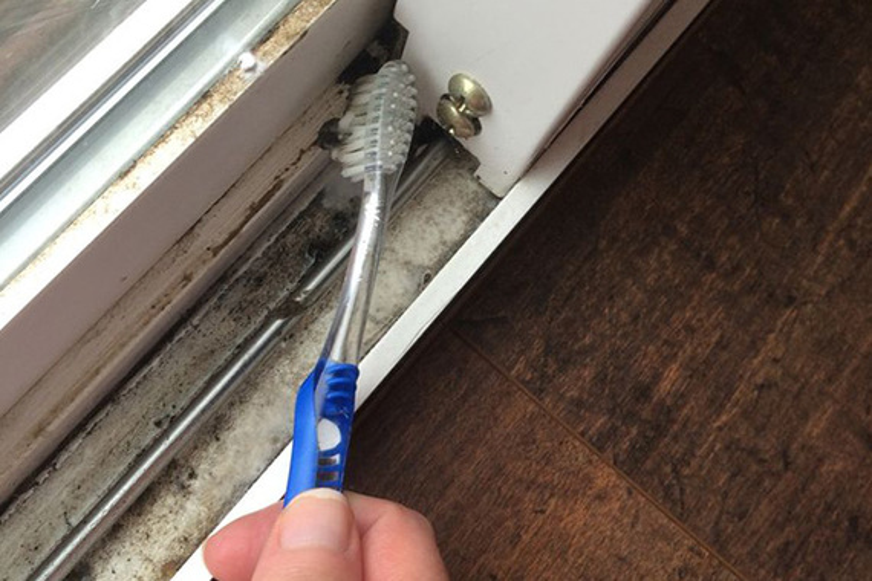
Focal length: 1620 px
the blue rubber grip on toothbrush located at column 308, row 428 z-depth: 0.382 metres.
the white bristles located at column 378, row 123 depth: 0.409 metres.
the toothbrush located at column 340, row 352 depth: 0.402 metres.
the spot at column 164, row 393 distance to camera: 0.418 metres.
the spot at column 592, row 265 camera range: 0.468 metres.
